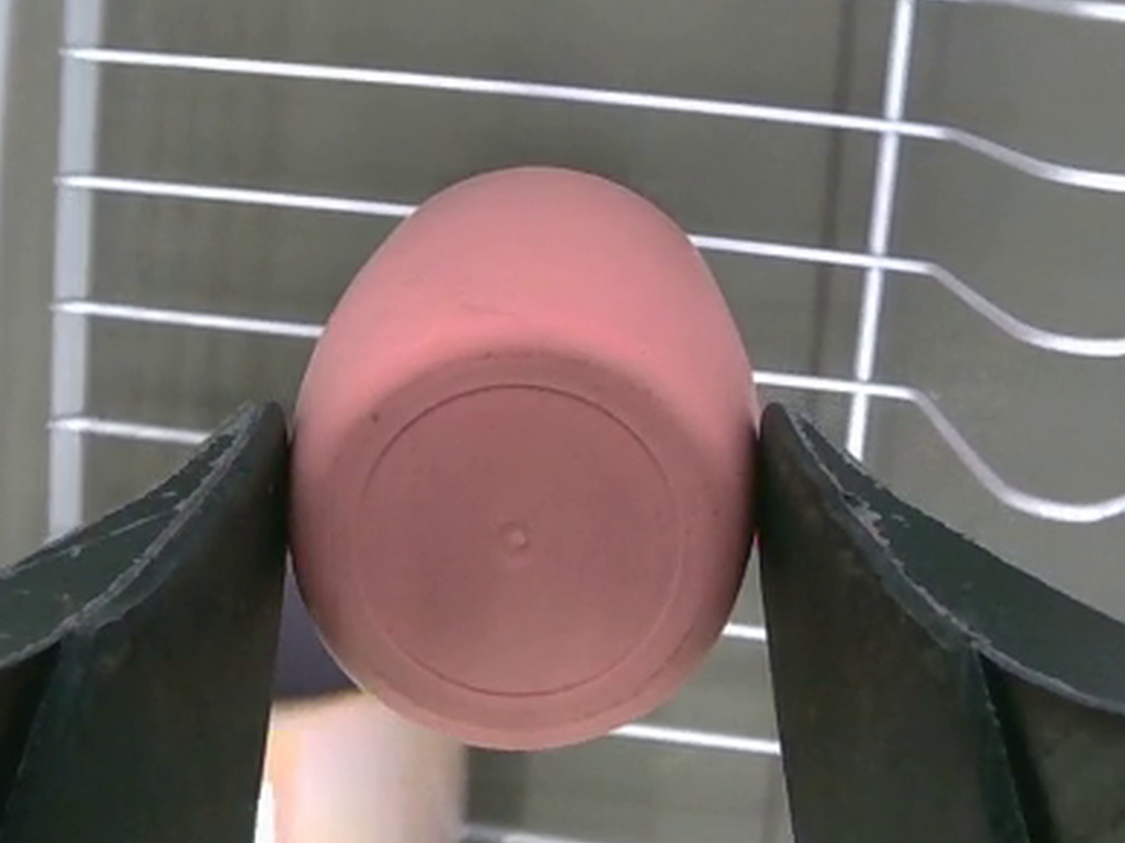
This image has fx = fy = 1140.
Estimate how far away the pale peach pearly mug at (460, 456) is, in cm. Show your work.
Real span: about 5.2 cm
Edges: (293, 452), (748, 465)
Span in the image = sqrt((748 - 293)^2 + (465 - 452)^2) = 455 px
Depth = focal length * real span / span in the image = 1140 * 5.2 / 455 = 13.0 cm
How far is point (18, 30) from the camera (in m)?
0.292
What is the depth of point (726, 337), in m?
0.148
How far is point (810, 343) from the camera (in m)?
0.283
